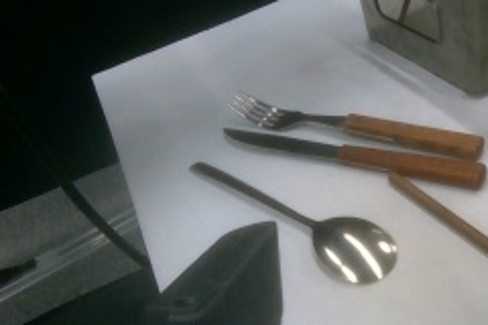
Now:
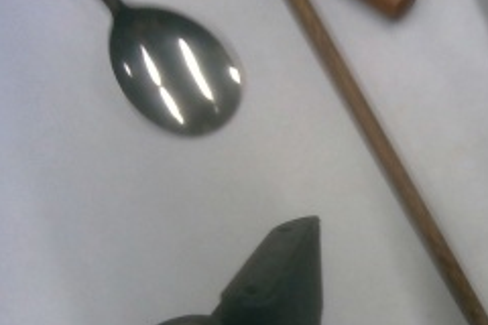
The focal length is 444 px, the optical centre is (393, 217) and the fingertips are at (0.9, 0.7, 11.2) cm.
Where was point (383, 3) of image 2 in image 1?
[468, 180]
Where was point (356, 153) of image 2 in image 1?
[483, 262]
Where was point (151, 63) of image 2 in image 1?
[333, 252]
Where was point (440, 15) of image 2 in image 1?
out of view
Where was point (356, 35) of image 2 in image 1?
[457, 202]
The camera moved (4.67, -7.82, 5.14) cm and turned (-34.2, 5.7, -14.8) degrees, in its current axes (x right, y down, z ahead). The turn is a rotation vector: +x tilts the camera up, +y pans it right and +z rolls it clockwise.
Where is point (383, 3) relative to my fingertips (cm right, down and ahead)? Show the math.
In image 1: (468, 180)
Lens distortion: small
Without the rotation = (468, 180) rotated by (34.2, -5.7, 14.8) degrees = (485, -112)
Disparity in y = -112 - 3 = -115 px
Pixels from centre = -112 - 217 = -329 px
Depth = (focal length * move down - pixels from centre * move ahead) / disparity = (444 * (-7.82) - (-329) * 5.14) / (-115) = (-3472.08 - (-1691.06)) / (-115) = -1781.02 / (-115) = 15.5 cm
Right of the camera = (x - centre x) * depth / focal length = (383 - 393) * 15.5 / 444 = -0.3 cm
Down from the camera = (y - centre y) * depth / focal length = (3 - 217) * 15.5 / 444 = -7.5 cm
From the fingertips = (right, down, depth) - fingertips = (-0.3, -7.5, 15.5) - (0.9, 0.7, 11.2) = (-1.2, -8.2, 4.3) cm
Would the fingertips close on that exact spot? no
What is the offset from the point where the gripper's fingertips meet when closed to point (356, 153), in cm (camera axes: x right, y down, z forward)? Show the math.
In image 1: (483, 262)
Lens distortion: small
Without the rotation = (483, 262) rotated by (34.2, -5.7, 14.8) degrees = (466, 1)
Disparity in y = 1 - 153 = -152 px
Pixels from centre = 1 - 217 = -216 px
Depth = (focal length * move down - pixels from centre * move ahead) / disparity = (444 * (-7.82) - (-216) * 5.14) / (-152) = (-3472.08 - (-1110.24)) / (-152) = -2361.84 / (-152) = 15.5 cm
Right of the camera = (x - centre x) * depth / focal length = (356 - 393) * 15.5 / 444 = -1.3 cm
Down from the camera = (y - centre y) * depth / focal length = (153 - 217) * 15.5 / 444 = -2.2 cm
From the fingertips = (right, down, depth) - fingertips = (-1.3, -2.2, 15.5) - (0.9, 0.7, 11.2) = (-2.2, -2.9, 4.3) cm
Would the fingertips close on that exact spot? no
